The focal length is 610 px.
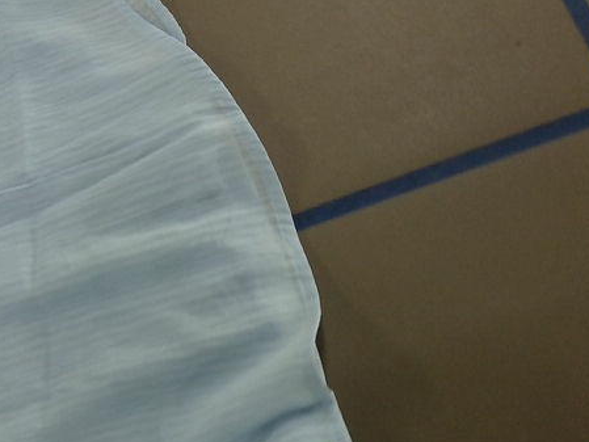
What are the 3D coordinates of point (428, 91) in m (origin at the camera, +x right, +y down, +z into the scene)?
(0.070, -0.068, 0.328)

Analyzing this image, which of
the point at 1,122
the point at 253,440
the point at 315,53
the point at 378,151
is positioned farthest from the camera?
the point at 1,122

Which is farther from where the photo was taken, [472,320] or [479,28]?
[479,28]

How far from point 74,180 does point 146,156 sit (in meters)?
0.05

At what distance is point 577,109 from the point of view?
0.31 m

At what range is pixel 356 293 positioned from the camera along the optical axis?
30.2cm

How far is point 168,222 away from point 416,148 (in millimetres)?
136

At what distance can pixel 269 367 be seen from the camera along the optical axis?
0.29 metres

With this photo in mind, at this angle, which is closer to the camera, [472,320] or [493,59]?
[472,320]

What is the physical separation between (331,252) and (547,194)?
0.348 ft

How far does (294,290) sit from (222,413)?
2.74 inches

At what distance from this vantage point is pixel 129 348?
0.31 metres

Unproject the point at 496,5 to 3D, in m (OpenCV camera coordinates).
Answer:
(0.106, -0.114, 0.336)

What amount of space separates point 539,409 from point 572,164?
0.12 m

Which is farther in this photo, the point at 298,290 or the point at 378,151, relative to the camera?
the point at 378,151

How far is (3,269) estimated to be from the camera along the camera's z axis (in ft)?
1.10

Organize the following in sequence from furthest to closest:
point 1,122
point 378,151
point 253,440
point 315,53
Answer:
point 1,122 → point 315,53 → point 378,151 → point 253,440

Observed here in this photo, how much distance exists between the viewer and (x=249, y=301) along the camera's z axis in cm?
30.5

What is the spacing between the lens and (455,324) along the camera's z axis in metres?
0.29

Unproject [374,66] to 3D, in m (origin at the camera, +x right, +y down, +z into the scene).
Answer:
(0.043, -0.084, 0.338)

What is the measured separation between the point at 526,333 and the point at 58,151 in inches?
10.77

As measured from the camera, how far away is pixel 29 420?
0.30 m

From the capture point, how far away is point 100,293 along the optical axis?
0.32m
